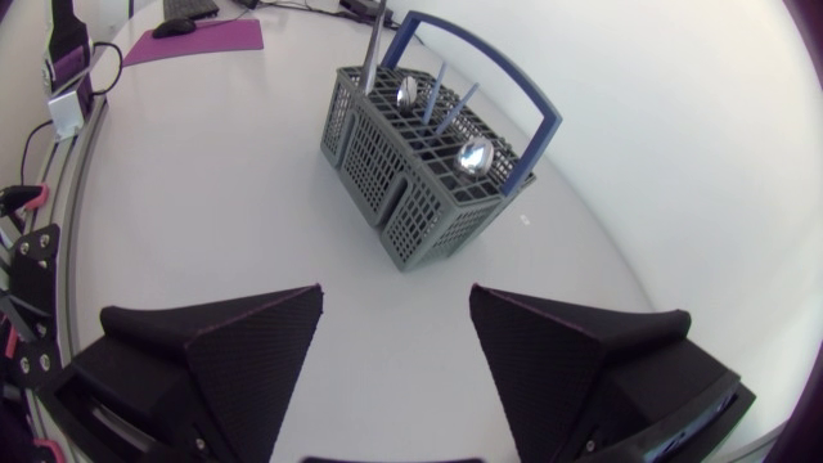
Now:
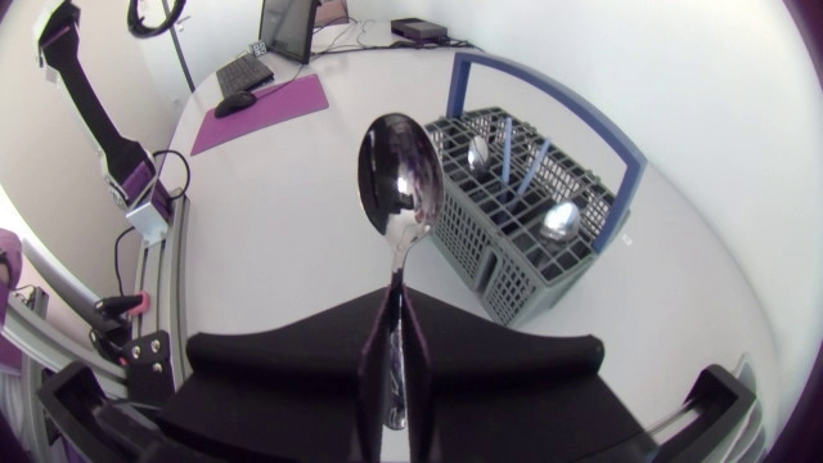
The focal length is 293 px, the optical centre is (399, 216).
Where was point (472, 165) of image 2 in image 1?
[398, 102]
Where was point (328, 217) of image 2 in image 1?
[241, 140]
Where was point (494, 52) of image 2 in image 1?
[429, 44]
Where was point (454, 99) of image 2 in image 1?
[392, 52]
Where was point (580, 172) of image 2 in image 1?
[493, 137]
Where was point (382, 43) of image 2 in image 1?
[328, 9]
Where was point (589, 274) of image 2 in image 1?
[488, 236]
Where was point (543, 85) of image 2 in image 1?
[481, 45]
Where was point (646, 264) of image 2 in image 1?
[541, 244]
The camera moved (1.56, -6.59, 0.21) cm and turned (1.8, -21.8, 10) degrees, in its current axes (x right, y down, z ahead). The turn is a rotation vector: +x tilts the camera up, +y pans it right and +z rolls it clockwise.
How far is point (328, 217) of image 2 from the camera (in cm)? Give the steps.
Match in image 1: (241, 140)
Lens distortion: too large to triangulate
Estimated depth ≈ 39.7 cm
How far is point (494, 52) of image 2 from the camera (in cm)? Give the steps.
Match in image 1: (429, 44)
Lens distortion: too large to triangulate
Estimated depth ≈ 80.7 cm
